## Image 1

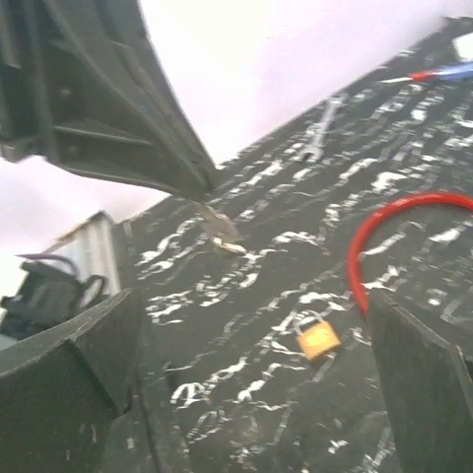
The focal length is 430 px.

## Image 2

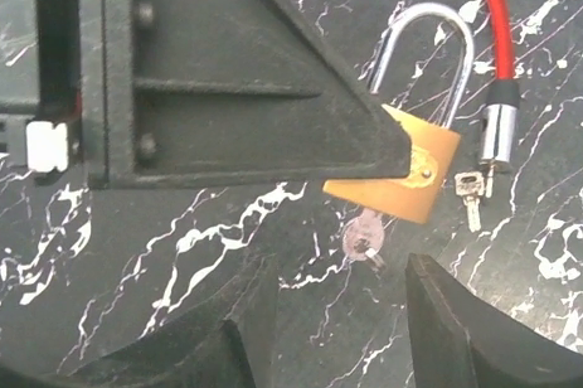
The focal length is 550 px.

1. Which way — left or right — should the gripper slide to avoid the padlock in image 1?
left
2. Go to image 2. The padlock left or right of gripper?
right
